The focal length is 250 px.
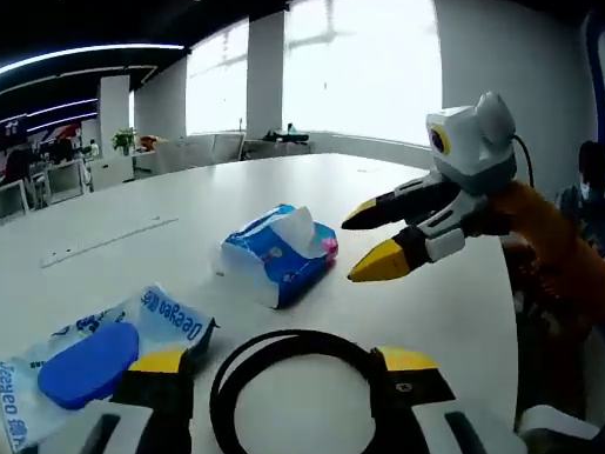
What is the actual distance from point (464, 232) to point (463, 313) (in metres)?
0.131

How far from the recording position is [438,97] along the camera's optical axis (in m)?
1.620

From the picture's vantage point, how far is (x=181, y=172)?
998mm

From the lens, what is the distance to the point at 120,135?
2.571 meters

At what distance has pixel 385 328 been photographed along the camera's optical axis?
212 mm

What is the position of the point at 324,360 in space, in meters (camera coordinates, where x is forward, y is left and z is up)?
(0.177, -0.019, -0.106)

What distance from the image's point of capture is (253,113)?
112.62 inches

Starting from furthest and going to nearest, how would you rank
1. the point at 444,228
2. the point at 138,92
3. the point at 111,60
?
the point at 138,92
the point at 111,60
the point at 444,228

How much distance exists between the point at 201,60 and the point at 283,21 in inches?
74.23

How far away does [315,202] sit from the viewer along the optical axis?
0.587m

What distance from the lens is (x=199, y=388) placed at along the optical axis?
139 millimetres

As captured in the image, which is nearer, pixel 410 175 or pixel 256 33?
pixel 410 175

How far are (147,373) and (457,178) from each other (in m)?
0.238

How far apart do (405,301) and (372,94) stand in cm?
222.7

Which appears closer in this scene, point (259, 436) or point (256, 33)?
point (259, 436)

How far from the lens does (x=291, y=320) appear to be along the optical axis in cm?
22.1

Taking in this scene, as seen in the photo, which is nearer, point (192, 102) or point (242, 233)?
point (242, 233)

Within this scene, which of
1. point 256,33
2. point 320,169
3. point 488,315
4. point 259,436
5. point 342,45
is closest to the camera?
point 259,436

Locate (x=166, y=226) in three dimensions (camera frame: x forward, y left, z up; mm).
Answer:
(417, 255, 3)

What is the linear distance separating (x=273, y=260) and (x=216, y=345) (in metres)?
0.096

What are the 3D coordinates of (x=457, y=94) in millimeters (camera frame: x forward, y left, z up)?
(1478, -1241, 1051)

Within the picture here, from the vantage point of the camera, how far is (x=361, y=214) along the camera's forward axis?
0.247m

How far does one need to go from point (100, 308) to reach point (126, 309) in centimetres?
5.2
